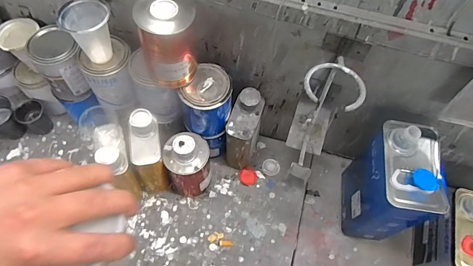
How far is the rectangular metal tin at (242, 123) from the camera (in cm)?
79.8
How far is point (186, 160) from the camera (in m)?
0.73
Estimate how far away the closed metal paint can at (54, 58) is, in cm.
75.1
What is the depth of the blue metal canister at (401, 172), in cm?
70.7
